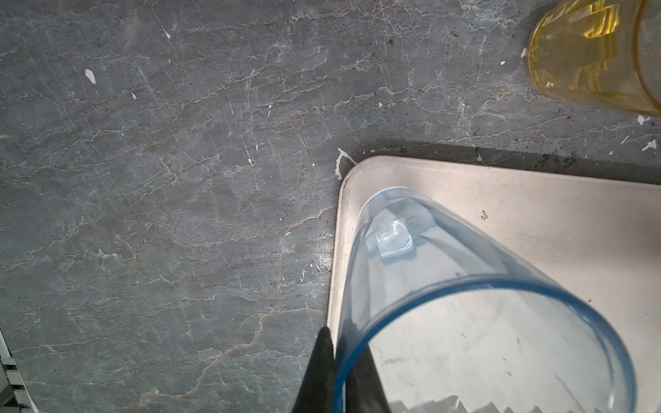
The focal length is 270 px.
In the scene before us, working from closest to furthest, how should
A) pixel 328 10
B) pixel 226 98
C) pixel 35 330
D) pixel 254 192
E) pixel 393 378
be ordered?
pixel 393 378
pixel 328 10
pixel 226 98
pixel 254 192
pixel 35 330

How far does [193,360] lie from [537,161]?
38.4 cm

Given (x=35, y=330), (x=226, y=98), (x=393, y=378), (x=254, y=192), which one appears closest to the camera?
(x=393, y=378)

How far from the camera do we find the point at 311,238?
24.7cm

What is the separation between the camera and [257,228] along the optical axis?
0.809 feet

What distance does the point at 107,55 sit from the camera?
0.674 ft

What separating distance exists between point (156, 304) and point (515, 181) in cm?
35.4

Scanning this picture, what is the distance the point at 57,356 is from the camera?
31.1cm

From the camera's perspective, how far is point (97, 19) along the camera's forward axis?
0.198 meters

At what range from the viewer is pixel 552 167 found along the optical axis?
213 millimetres

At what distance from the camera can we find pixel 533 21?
0.179 m

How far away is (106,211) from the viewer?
0.819ft

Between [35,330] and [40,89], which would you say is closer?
[40,89]

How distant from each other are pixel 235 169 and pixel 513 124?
0.760ft

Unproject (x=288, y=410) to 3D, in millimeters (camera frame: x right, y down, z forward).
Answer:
(-48, 220, 321)

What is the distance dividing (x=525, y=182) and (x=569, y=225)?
0.059 meters

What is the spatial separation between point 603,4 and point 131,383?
19.45 inches

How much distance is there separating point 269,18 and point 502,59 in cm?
17.7

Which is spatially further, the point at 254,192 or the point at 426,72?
the point at 254,192

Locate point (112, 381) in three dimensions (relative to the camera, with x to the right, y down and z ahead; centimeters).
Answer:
(-24.3, 18.2, 32.0)

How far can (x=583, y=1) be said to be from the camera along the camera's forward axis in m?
0.133

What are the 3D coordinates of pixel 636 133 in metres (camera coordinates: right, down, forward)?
(0.248, -0.055, 0.200)
